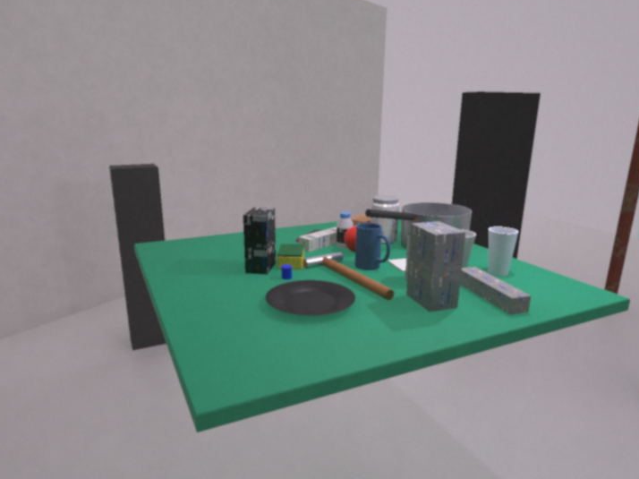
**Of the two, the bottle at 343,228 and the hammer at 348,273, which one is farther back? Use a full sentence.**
Of the bottle at 343,228 and the hammer at 348,273, the one farther from the camera is the bottle.

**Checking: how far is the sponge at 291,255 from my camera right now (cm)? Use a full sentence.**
Relative to the camera, the sponge at 291,255 sits at a depth of 116.9 centimeters.

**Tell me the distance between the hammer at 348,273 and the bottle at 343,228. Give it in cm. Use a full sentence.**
The straight-line distance between the hammer at 348,273 and the bottle at 343,228 is 27.5 centimeters.

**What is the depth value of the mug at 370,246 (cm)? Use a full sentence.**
In this image, the depth of the mug at 370,246 is roughly 116.4 centimeters.

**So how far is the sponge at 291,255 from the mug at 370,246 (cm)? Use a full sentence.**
The 3D distance between the sponge at 291,255 and the mug at 370,246 comes to 20.2 centimeters.

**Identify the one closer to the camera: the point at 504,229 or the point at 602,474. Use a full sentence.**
The point at 504,229 and the point at 602,474 differ in depth, and the closer of them is the point at 504,229.

